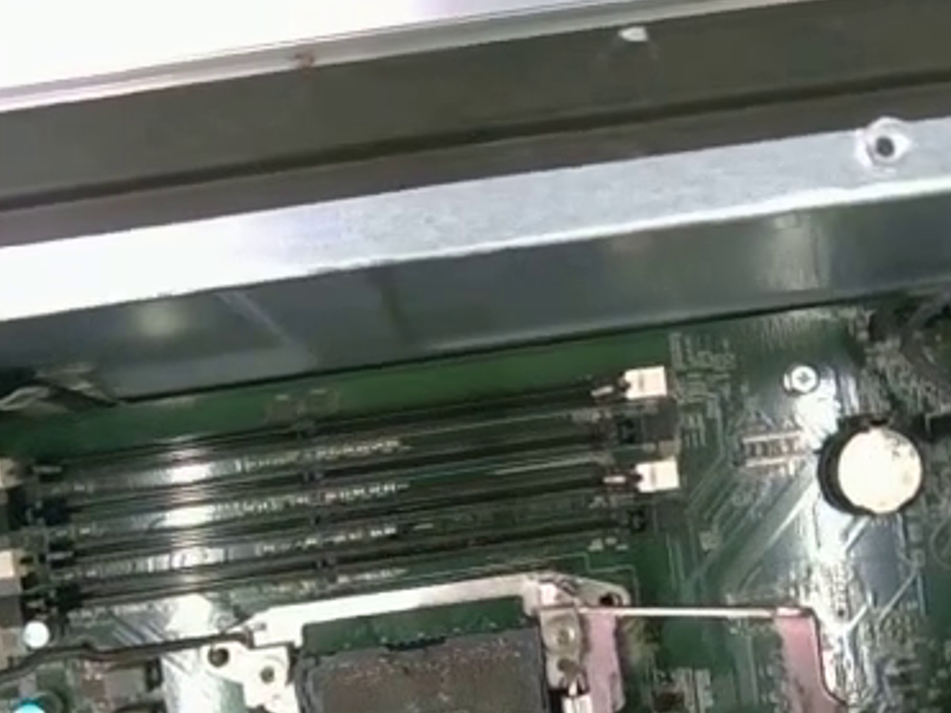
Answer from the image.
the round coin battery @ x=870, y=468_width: 2.4 centimetres
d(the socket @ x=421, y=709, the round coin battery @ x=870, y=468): 12.1 centimetres
